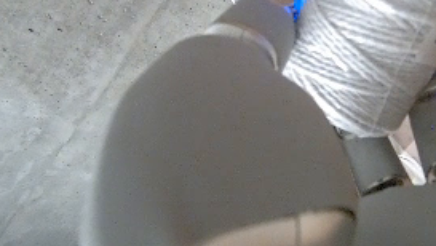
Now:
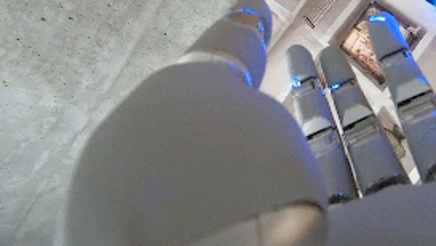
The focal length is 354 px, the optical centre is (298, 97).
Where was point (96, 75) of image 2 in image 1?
[84, 87]
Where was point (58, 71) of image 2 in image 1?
[45, 82]
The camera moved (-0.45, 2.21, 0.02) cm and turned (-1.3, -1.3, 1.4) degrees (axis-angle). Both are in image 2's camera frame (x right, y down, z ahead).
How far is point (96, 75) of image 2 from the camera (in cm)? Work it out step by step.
In image 1: (84, 87)
Lens distortion: small
Corrected for the turn = (84, 87) rotated by (1.3, 1.3, -1.4) degrees = (94, 84)
Parallax in y = 84 − 75 = 9 px, too small to triangulate
Estimated depth ≈ 98.0 cm
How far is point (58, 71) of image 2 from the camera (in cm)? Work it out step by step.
In image 1: (45, 82)
Lens distortion: small
Corrected for the turn = (45, 82) rotated by (1.3, 1.3, -1.4) degrees = (56, 80)
Parallax in y = 80 − 71 = 9 px, too small to triangulate
Estimated depth ≈ 91.3 cm
